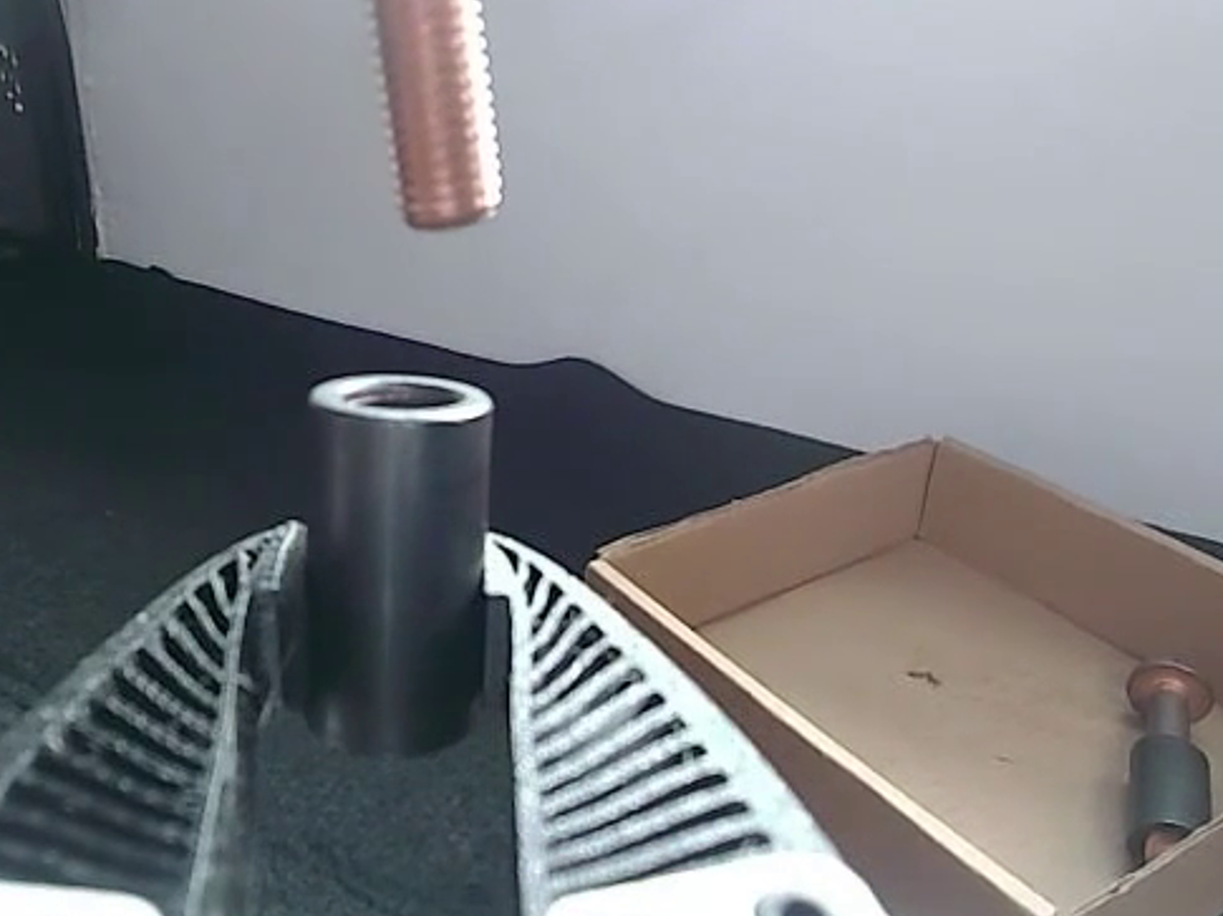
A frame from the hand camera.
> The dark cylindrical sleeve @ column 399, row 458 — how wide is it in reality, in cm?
1.9 centimeters
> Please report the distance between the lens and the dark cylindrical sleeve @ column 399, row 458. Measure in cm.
11.4 centimeters
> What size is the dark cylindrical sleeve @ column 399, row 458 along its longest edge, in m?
0.041 meters
